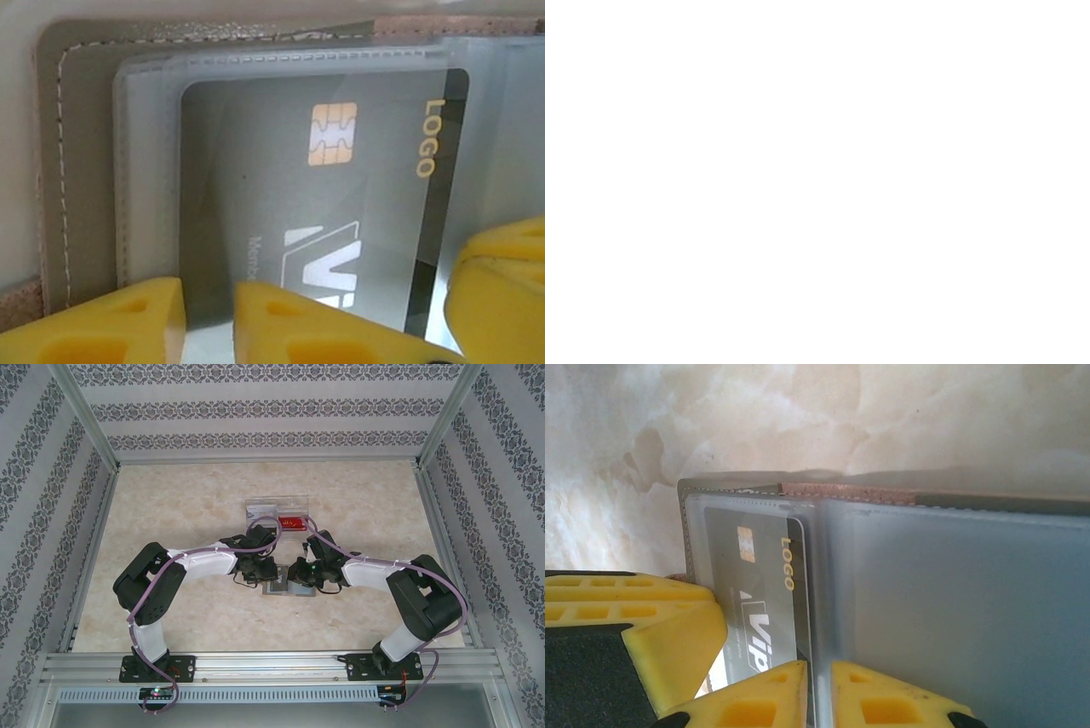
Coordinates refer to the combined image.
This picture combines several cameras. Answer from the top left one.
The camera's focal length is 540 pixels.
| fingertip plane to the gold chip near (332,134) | 14 millimeters. |
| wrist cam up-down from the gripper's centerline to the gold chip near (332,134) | 26 millimeters up. |
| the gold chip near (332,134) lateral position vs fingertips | 22 millimeters to the right. |
